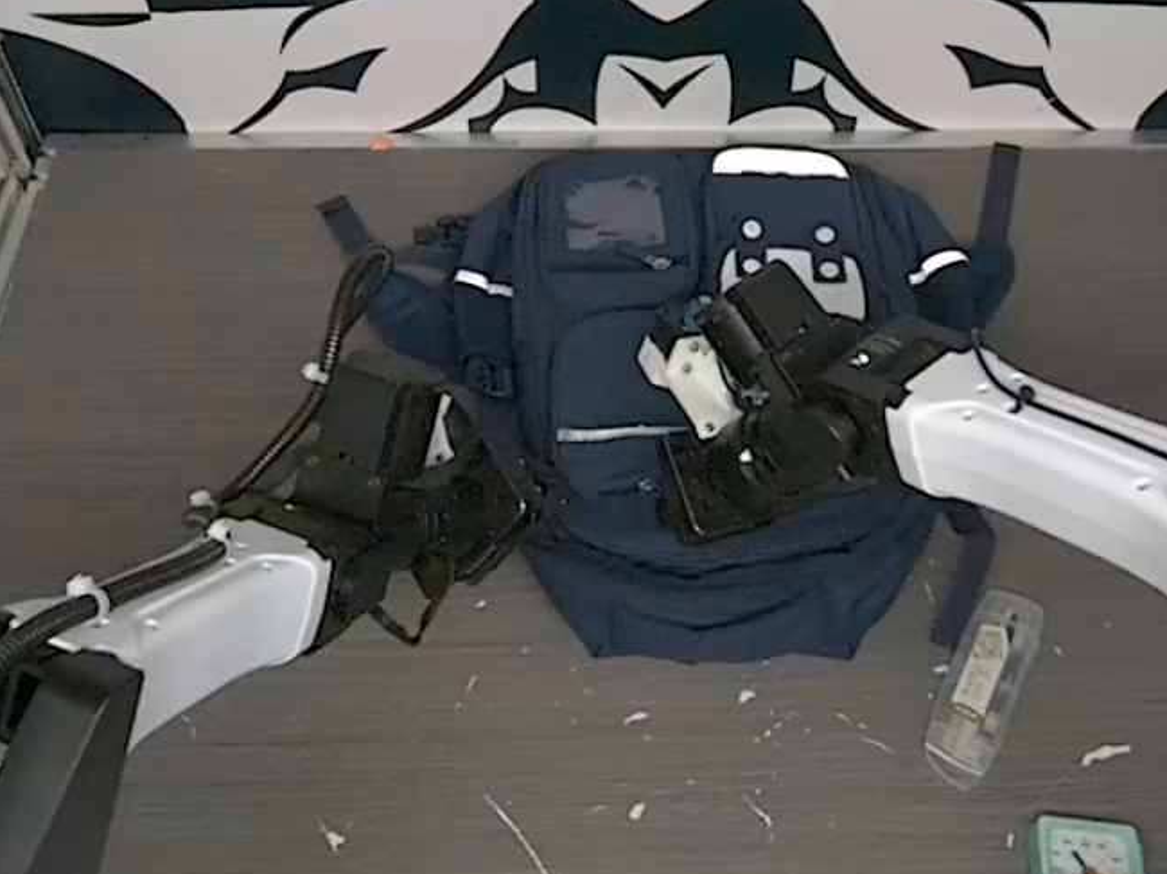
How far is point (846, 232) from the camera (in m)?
1.08
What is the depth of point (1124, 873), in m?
0.82
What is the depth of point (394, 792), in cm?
87.5
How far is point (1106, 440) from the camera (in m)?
0.58
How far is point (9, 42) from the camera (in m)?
1.20
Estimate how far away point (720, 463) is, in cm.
81.5
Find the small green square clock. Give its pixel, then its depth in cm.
(1072, 855), 82.8 cm
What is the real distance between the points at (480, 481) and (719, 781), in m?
0.25
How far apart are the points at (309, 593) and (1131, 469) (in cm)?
37.5
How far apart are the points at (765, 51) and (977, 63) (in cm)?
19.5
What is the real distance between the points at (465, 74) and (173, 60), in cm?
26.1
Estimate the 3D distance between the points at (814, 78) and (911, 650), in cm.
54.7
